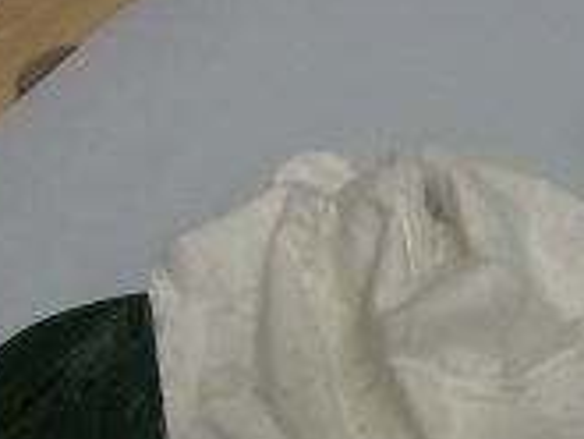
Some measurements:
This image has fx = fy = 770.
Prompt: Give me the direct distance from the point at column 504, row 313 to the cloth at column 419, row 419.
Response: 0.044 m

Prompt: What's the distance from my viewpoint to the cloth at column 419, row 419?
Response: 0.226 m

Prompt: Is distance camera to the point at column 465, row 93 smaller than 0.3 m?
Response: No

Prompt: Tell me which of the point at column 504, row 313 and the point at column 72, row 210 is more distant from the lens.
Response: The point at column 72, row 210

